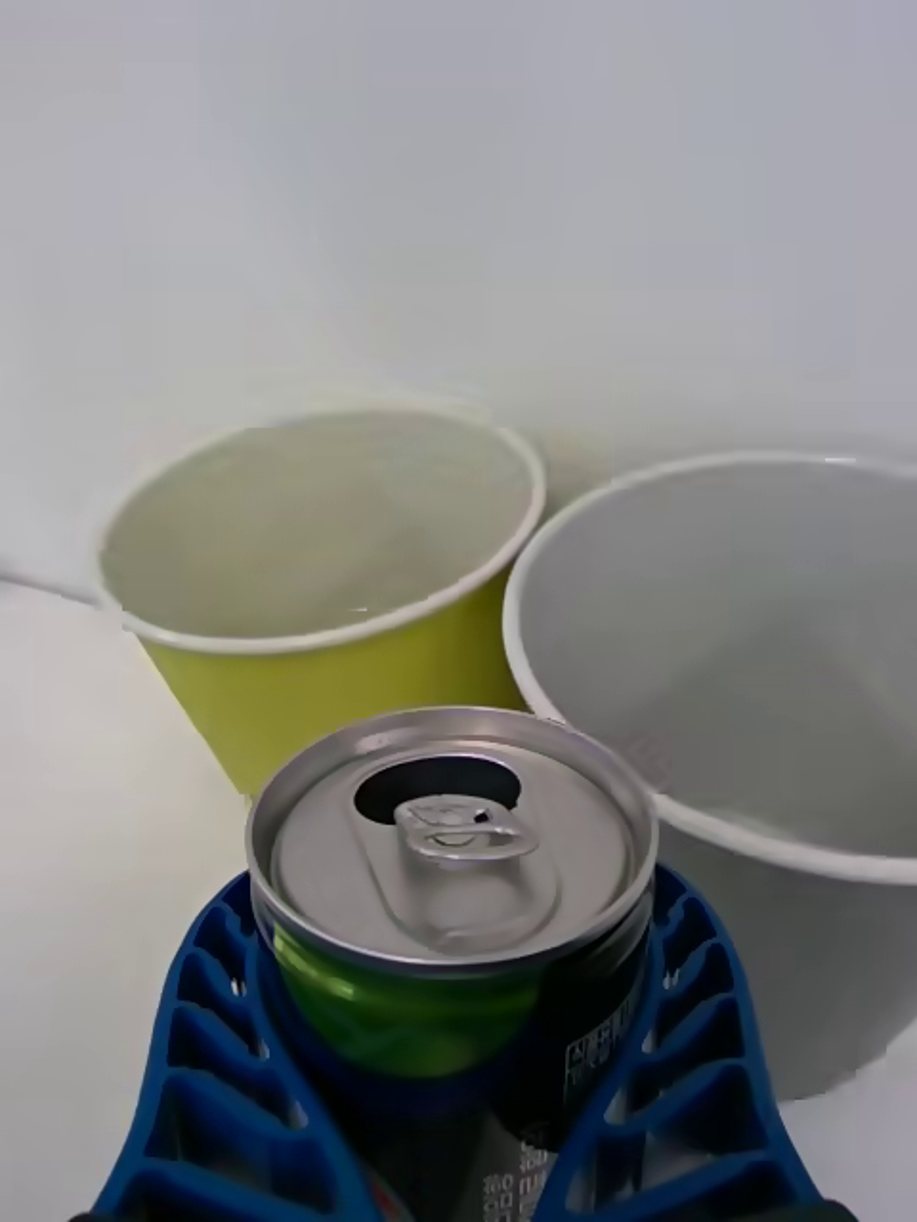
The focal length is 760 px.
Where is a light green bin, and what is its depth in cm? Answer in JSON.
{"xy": [325, 575], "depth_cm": 46.1}
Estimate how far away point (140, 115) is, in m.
0.37
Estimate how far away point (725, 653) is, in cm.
37.4
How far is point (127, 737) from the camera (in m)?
0.57
